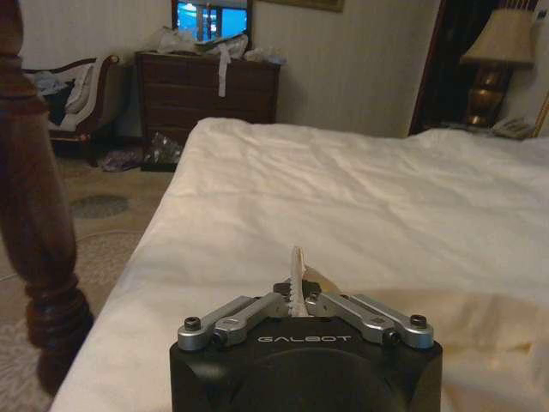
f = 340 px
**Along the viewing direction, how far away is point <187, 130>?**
approximately 2.96 m

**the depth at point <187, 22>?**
approximately 3.03 m

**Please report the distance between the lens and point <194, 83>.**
approximately 2.83 m

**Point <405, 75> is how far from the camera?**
approximately 3.55 m

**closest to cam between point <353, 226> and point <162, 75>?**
point <353, 226>

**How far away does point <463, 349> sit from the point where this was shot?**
approximately 0.38 m

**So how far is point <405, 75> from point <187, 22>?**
approximately 2.24 m

